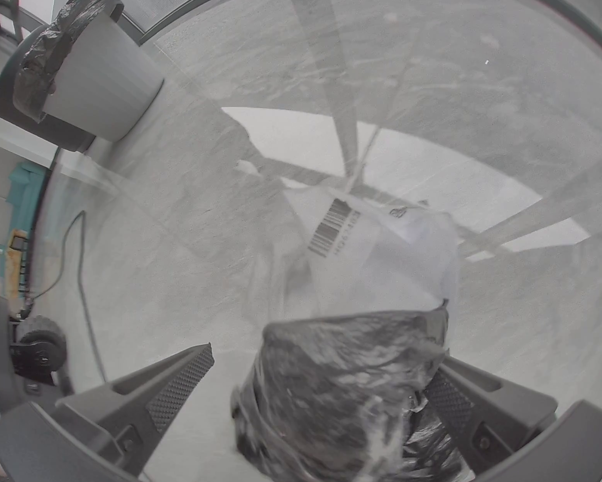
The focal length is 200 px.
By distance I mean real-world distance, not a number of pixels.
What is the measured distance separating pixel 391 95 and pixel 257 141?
13.4 cm

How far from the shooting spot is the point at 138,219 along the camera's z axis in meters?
0.202

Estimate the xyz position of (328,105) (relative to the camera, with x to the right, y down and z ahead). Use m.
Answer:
(0.026, -0.126, 0.165)

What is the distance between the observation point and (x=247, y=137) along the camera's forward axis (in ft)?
0.595

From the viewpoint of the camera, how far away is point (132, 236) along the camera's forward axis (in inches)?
7.87

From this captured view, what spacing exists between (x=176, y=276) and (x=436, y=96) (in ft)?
0.989

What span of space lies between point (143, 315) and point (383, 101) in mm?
329

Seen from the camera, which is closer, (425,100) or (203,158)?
(425,100)

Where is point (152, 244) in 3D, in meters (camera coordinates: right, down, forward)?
(-0.158, 0.003, 0.183)

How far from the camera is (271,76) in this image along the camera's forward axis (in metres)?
0.198

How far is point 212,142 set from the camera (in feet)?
0.625

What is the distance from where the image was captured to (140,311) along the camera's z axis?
18.0 centimetres

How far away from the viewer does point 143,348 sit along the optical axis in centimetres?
17.5

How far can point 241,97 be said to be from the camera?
0.648 feet

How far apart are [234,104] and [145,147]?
17.3 cm

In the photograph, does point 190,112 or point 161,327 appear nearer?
point 161,327

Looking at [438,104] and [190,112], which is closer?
[438,104]

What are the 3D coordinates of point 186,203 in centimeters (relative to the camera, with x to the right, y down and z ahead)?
(-11.2, -3.7, 17.9)

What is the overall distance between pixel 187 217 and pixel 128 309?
14.3 cm

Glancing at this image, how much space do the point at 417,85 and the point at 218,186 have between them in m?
0.214

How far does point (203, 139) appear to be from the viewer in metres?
0.197
